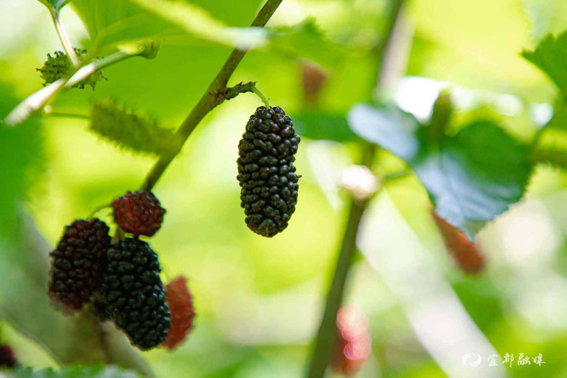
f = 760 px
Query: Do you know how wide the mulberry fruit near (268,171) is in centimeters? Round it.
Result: 1
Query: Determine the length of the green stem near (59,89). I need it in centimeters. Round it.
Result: 3
